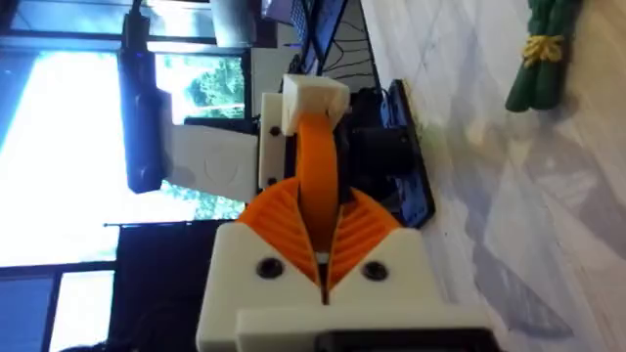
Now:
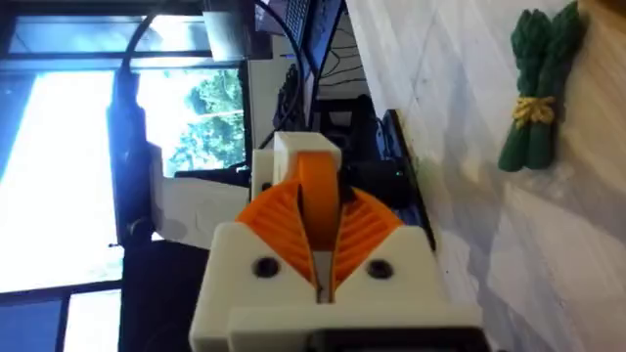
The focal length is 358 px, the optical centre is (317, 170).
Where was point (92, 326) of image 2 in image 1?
[83, 306]
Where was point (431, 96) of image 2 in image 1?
[439, 60]
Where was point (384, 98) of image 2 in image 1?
[391, 69]
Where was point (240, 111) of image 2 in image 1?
[240, 105]
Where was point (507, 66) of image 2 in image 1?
[518, 18]
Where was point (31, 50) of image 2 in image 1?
[33, 27]
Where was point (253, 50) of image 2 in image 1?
[258, 37]
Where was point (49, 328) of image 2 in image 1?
[39, 306]
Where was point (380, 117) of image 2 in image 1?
[386, 88]
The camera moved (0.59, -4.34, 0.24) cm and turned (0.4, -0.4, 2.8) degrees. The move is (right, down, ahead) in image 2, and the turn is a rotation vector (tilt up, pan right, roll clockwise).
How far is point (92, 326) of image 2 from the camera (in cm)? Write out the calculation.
Same point in image 1: (83, 306)
Lens distortion: small
Without the rotation = (83, 306) rotated by (-0.4, 0.4, -2.8) degrees = (93, 319)
Parallax in y = 319 − 326 = -7 px, too small to triangulate
Depth by eye ≈ 250.5 cm
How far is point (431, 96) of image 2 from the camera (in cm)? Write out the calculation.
Same point in image 1: (439, 60)
Lens distortion: small
Without the rotation = (439, 60) rotated by (-0.4, 0.4, -2.8) degrees = (436, 57)
Parallax in y = 57 − 96 = -39 px
Pixels from centre = 57 − 170 = -113 px
Depth = (focal length × move down − pixels from centre × move ahead) / parallax = (358 × (-4.34) − (-113) × 0.24) / (-39) = (-1553.72 − (-27.12)) / (-39) = -1526.6 / (-39) = 39.1 cm
